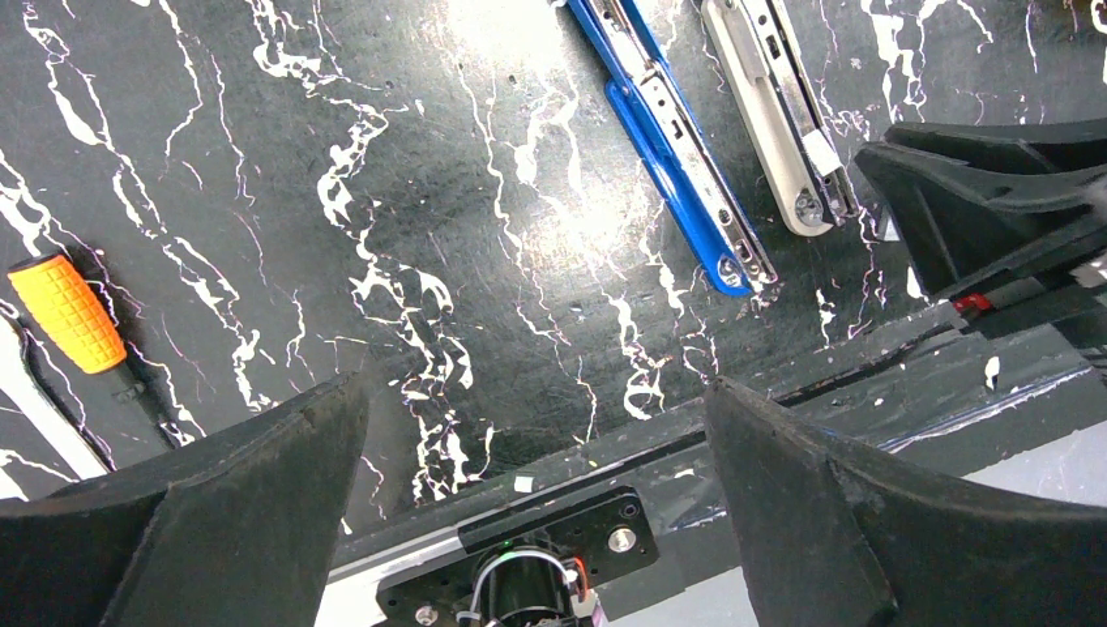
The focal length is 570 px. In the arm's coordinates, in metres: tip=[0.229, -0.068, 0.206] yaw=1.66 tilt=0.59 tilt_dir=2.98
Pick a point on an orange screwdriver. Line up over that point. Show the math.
Orange screwdriver: pixel (63, 306)
Where the gripper would land: (486, 249)
Error right in the image ≈ -0.216 m
Error up in the image ≈ -0.018 m
Image right, in the arm's axes = (cos(yaw), sin(yaw)) = (cos(1.66), sin(1.66)) = (-0.089, 0.996)
Image up, in the arm's axes = (-sin(yaw), cos(yaw)) = (-0.996, -0.089)
Move = error right × image right + error up × image up = -0.216 × (-0.089, 0.996) + (-0.018) × (-0.996, -0.089) = (0.037, -0.214) m
Goal = tip + move = (0.229, -0.068) + (0.037, -0.214) = (0.266, -0.282) m
Length of the move = √(0.037² + (-0.214)²) = 0.217 m
Lined up before moving (within 0.02 m)? 0.217 ≥ 0.02, so no
